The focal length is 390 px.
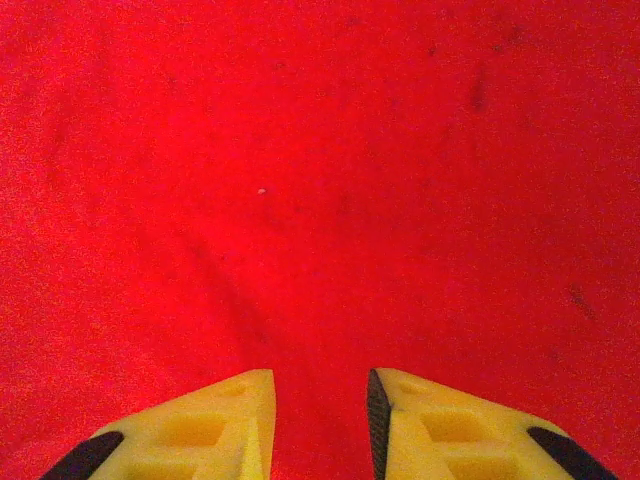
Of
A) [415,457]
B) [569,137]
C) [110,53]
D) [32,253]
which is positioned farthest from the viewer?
[32,253]

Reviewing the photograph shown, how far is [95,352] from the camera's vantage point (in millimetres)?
190

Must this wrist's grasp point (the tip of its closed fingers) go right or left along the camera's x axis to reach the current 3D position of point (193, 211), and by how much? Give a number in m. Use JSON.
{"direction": "left", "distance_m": 0.049}

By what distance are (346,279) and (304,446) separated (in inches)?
2.77

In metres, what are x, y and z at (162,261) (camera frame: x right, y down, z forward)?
(-0.064, 0.008, 0.163)

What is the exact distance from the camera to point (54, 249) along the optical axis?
0.190m

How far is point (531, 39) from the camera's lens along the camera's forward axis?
103 mm

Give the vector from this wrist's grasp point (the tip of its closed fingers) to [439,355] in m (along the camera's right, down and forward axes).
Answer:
(0.039, 0.002, 0.035)

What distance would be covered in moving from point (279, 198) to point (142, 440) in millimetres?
92

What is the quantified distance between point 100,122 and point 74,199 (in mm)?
39

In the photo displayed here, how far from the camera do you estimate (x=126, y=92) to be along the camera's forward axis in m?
0.155

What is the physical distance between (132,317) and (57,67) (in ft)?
0.373

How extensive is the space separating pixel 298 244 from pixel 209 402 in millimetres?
74

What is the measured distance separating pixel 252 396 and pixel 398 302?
2.69 inches

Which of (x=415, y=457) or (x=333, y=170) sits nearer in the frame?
(x=415, y=457)

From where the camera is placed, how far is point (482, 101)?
0.109 meters

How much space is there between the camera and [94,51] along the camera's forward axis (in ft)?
0.522

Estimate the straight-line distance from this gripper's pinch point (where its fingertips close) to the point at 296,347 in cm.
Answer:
5.5

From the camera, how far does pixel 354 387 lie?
141mm

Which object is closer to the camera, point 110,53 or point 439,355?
point 439,355

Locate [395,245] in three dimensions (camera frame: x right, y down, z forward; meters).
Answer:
(0.026, 0.001, 0.127)

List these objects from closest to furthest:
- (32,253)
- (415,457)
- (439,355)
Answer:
(415,457)
(439,355)
(32,253)

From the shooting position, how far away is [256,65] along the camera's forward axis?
0.132 meters

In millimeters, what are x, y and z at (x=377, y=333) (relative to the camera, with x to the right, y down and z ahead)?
(21, 31, 134)

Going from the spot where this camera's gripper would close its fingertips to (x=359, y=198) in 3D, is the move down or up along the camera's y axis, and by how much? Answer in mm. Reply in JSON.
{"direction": "up", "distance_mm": 49}

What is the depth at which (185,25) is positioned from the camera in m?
0.142

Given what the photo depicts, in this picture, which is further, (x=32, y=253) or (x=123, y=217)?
(x=32, y=253)
